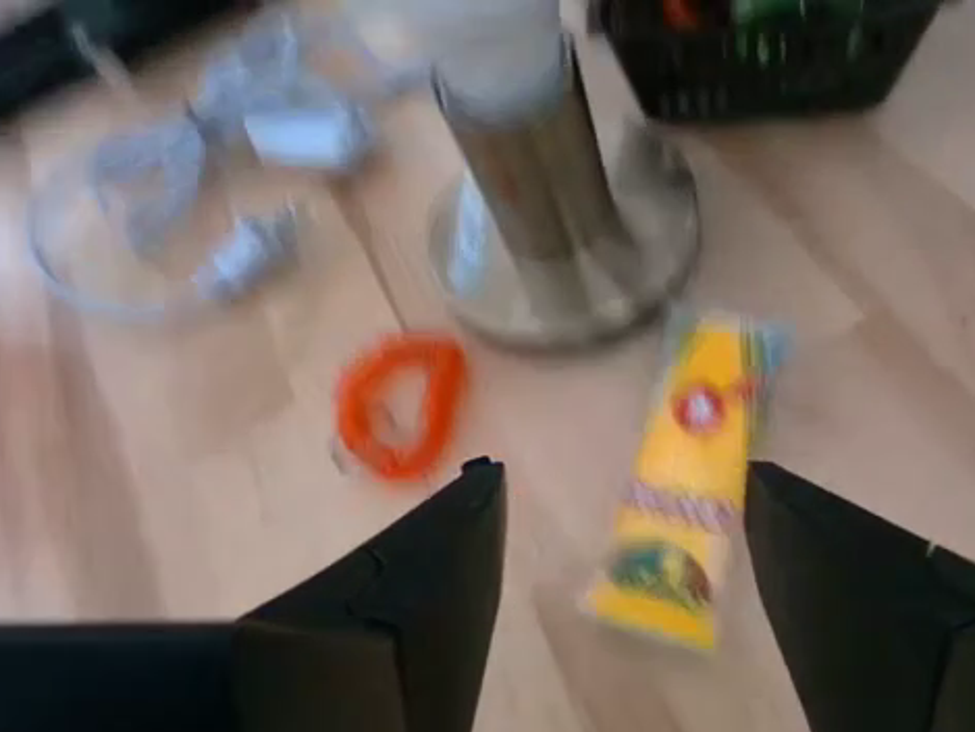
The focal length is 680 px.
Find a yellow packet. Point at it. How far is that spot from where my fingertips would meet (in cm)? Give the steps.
Where the fingertips would meet: pixel (631, 498), depth ≈ 11.0 cm
Yellow packet: pixel (689, 479), depth ≈ 18.0 cm
Ahead = object depth − fingertip depth = 18.0 − 11.0 = 7.0 cm
Right of the fingertips ≈ 2.2 cm
Down from the fingertips ≈ 0.7 cm
Distance = √(ahead² + right² + down²) = √(7.0² + 2.2² + 0.7²) = 7.4 cm
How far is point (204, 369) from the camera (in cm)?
26.2
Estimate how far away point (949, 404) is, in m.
0.193
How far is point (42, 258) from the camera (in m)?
0.315
